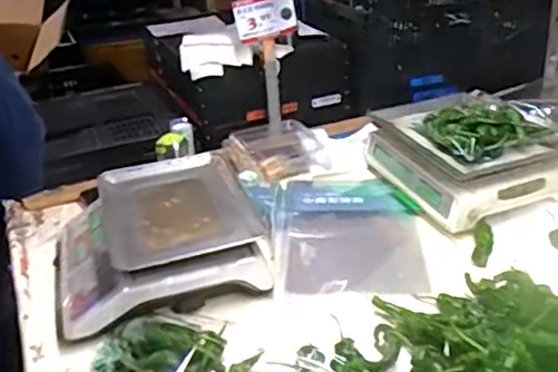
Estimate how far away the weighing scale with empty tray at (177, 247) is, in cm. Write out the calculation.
Opposite edges: (56, 282), (266, 227)
Physical span ≈ 36.2 cm
Span in the image = sqrt((266 - 56)^2 + (282 - 227)^2) = 217 px
Focal length ≈ 640 px
Distance from the camera = focal length * physical span / span in the image = 640 * 36.2 / 217 = 106.8 cm
